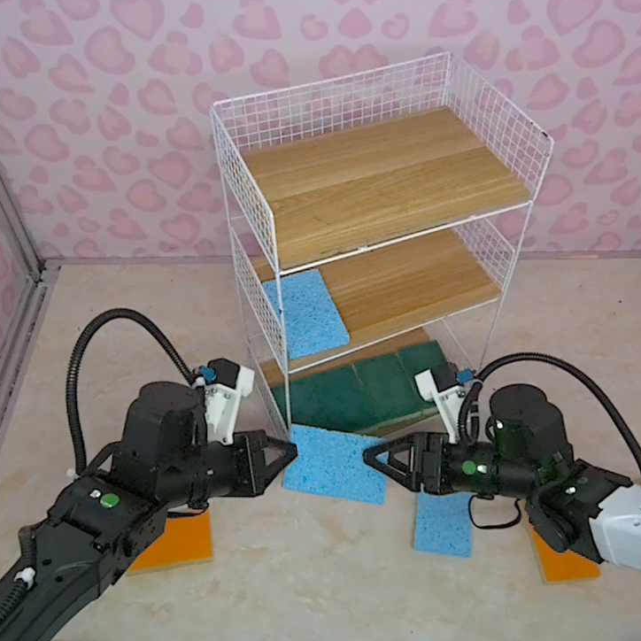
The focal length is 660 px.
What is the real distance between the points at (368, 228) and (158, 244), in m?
0.664
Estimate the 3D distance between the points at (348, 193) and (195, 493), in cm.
35.3
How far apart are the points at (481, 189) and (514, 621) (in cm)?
53.8
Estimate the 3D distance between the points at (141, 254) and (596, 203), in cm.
83.8
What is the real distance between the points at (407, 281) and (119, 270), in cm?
60.5
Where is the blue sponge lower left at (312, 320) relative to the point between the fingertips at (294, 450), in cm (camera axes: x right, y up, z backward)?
2.2, 15.2, -3.0
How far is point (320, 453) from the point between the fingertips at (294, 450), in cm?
3.1
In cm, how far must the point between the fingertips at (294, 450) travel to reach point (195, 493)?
15.2
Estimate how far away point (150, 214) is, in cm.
118.6
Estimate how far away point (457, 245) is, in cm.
89.6
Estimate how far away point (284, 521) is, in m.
0.916
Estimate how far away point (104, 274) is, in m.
1.225
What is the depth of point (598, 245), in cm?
125.9
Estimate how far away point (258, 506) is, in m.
0.935
